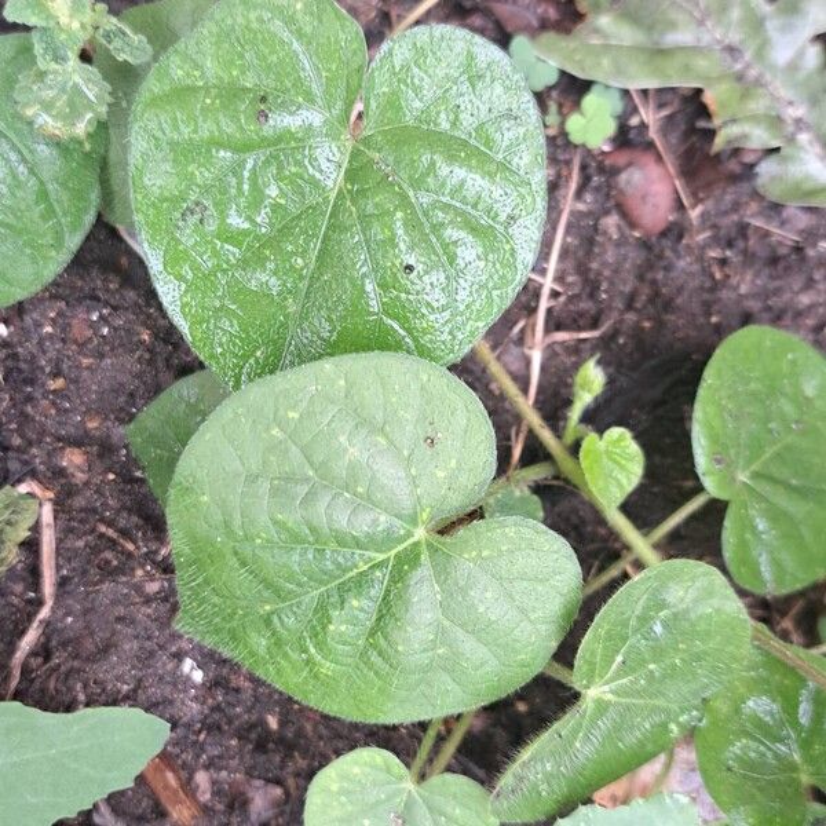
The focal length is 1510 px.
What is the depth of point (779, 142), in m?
0.300
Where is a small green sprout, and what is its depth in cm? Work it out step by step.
Pixel: (532, 64)
Endpoints: (514, 37), (549, 86)
Apparent size = sqrt((549 - 514)**2 + (86 - 37)**2) = 60 px
Real size ~ 1.2 cm
Depth = focal length * real size / apparent size = 1510 * 1.2 / 60 = 30.2 cm
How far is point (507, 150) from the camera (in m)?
0.249
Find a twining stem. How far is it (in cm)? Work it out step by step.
Pixel: (565, 456)
Endpoints: (477, 346), (653, 563)
Apparent size = sqrt((653 - 477)**2 + (563 - 346)**2) = 279 px
Real size ~ 5.3 cm
Depth = focal length * real size / apparent size = 1510 * 5.3 / 279 = 28.7 cm
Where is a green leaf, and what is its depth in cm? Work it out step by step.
Pixel: (365, 543)
Endpoints: (200, 431), (543, 662)
Apparent size = sqrt((543 - 200)**2 + (662 - 431)**2) = 414 px
Real size ~ 6.7 cm
Depth = focal length * real size / apparent size = 1510 * 6.7 / 414 = 24.4 cm
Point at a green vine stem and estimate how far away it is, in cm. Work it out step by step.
Pixel: (452, 744)
Endpoints: (431, 777), (474, 709)
Apparent size = sqrt((474 - 431)**2 + (777 - 709)**2) = 80 px
Real size ~ 1.5 cm
Depth = focal length * real size / apparent size = 1510 * 1.5 / 80 = 28.3 cm
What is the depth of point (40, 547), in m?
0.273
